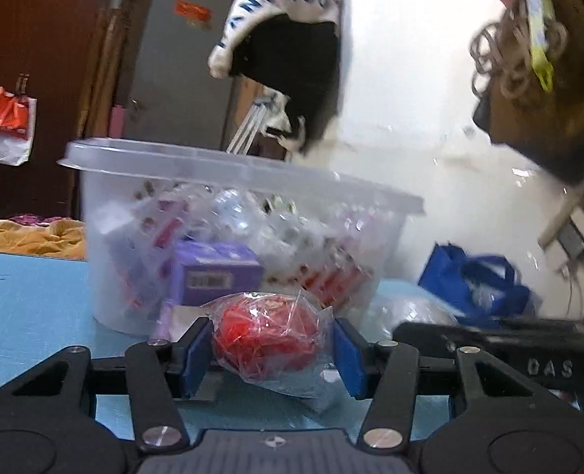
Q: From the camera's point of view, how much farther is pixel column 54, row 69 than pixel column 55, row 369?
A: 170.9 centimeters
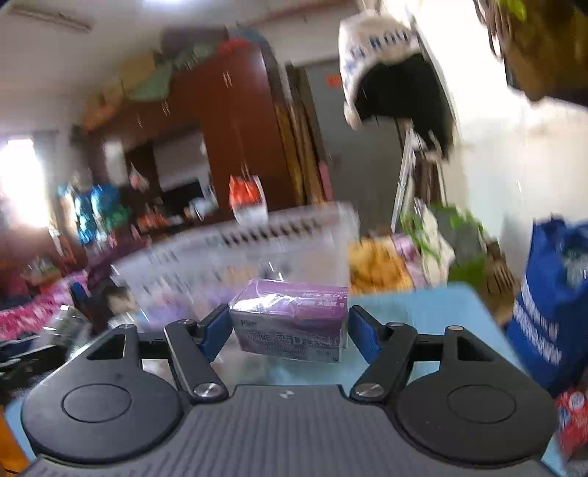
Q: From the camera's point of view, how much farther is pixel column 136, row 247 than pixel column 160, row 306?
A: 113.8 centimeters
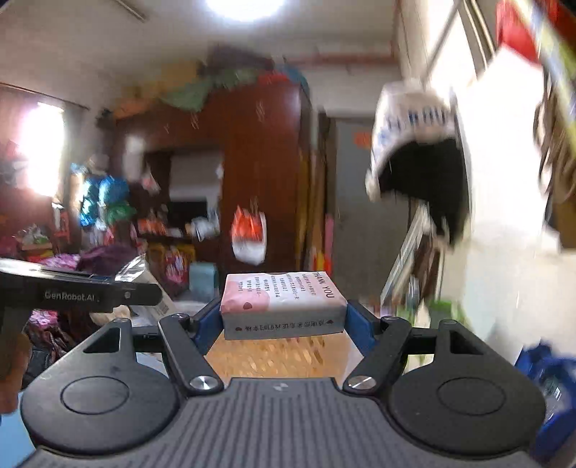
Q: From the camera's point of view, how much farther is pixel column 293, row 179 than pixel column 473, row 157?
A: 149.9 centimeters
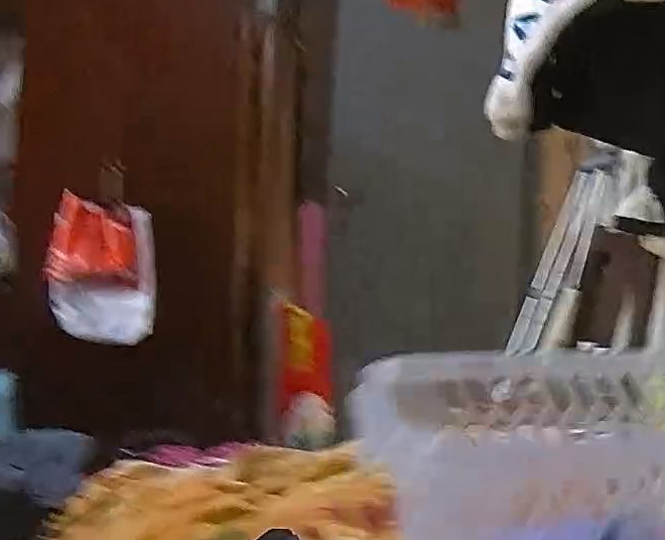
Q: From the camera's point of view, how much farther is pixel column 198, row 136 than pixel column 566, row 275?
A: 48.7 centimeters
